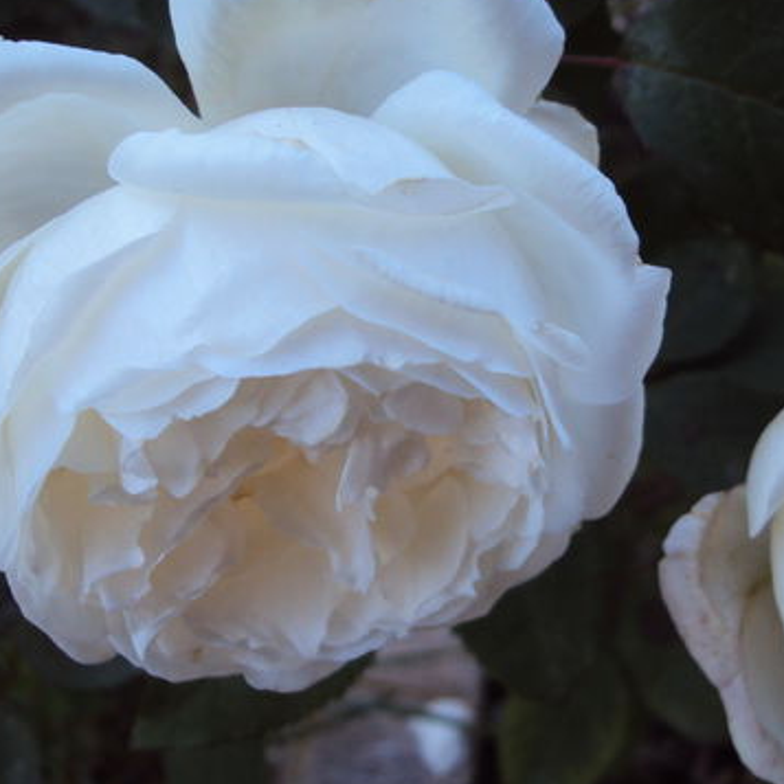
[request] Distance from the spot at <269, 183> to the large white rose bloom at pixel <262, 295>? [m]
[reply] 0.015 m.
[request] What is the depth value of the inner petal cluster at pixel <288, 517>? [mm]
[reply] 274 mm.
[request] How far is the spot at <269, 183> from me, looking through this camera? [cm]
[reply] 24.0 cm.
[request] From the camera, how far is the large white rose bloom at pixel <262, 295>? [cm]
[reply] 24.8 cm.
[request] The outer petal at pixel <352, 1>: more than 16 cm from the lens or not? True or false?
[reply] True.
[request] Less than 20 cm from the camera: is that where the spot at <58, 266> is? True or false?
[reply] False.
